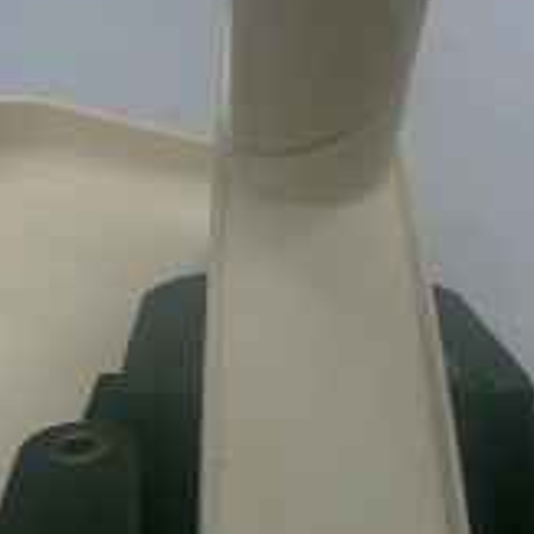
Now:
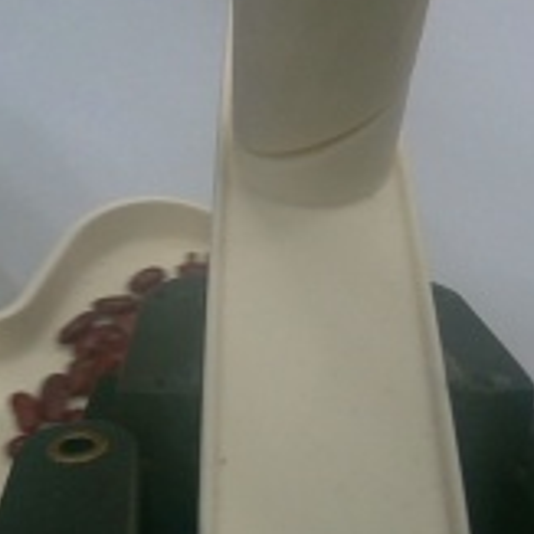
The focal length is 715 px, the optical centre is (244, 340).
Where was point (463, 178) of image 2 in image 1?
hidden
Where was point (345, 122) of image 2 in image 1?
moved
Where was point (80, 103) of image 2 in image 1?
out of view
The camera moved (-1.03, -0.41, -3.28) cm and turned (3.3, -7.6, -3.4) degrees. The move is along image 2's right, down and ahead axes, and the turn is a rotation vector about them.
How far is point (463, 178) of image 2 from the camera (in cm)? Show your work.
Same point in image 1: hidden, so can't triangulate
Depth by eye ≈ 29.2 cm
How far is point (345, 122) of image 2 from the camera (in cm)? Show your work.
Same point in image 1: it moved, so can't triangulate
Depth by eye ≈ 8.7 cm
